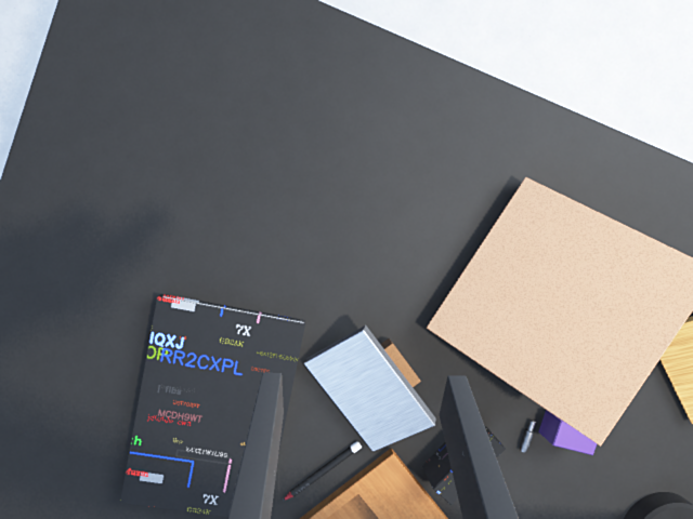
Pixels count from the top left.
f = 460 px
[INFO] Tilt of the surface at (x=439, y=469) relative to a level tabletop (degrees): 90
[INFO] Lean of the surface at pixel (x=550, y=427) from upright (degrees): 0
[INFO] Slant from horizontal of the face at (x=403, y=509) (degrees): 0
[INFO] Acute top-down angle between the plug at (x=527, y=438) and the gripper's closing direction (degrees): 75
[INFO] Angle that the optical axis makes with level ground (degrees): 82
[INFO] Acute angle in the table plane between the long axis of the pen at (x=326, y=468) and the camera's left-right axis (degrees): 36
